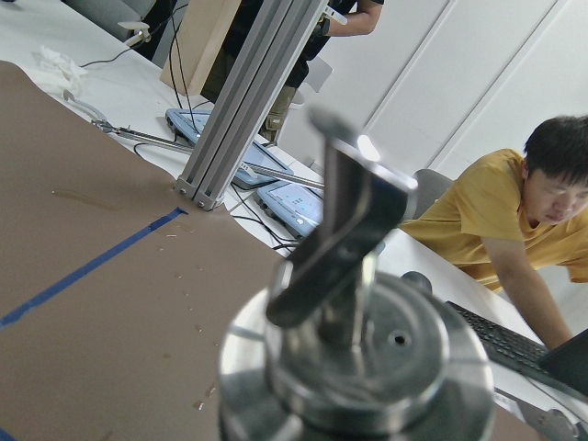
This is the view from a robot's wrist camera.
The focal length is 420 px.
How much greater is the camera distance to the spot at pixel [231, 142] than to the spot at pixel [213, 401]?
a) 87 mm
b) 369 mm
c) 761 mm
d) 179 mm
d
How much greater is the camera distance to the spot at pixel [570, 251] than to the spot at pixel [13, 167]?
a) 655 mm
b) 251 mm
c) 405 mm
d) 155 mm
a
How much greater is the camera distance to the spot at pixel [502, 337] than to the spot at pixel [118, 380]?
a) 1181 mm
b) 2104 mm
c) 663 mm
c
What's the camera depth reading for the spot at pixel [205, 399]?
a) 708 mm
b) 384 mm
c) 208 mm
b
